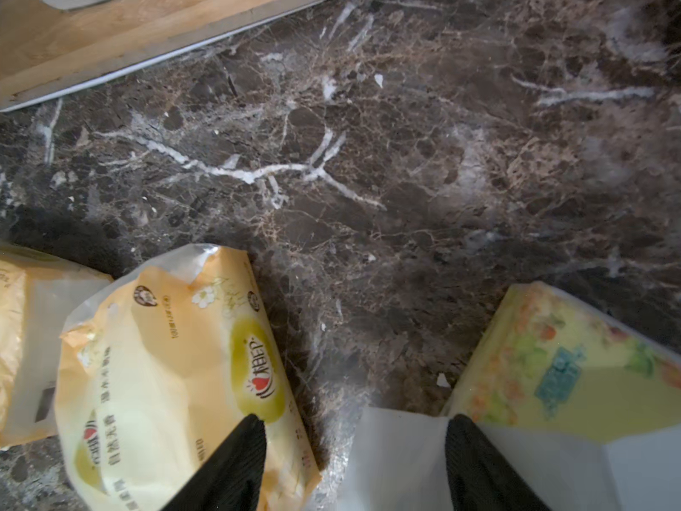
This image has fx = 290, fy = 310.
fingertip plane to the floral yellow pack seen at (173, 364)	2.2cm.
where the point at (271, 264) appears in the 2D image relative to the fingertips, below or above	Above.
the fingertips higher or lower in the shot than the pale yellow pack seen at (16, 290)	Lower.
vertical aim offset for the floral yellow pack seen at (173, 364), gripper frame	0.3cm up.
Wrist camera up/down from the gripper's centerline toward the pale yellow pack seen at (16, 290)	Up.
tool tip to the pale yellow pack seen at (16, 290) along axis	6.2cm.
